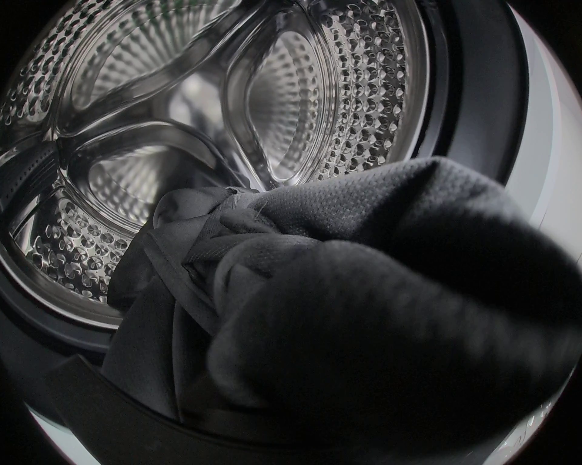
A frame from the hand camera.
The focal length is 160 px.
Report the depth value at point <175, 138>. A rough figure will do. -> It's roughly 17 cm from the lens.
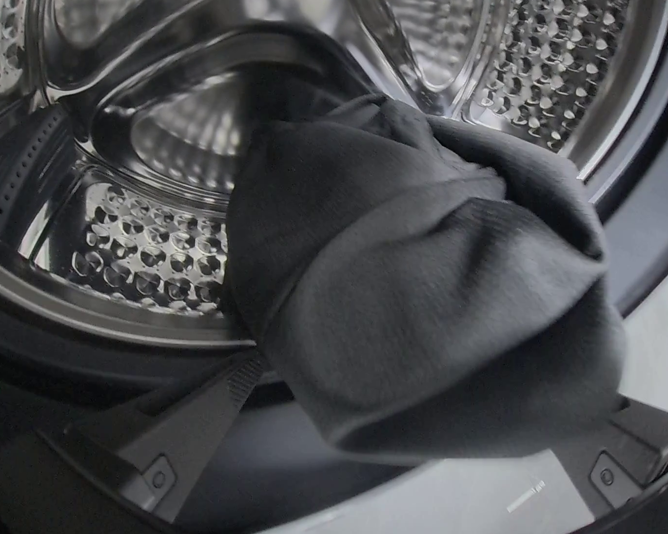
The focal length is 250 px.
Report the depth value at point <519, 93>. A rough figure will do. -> It's roughly 20 cm from the lens.
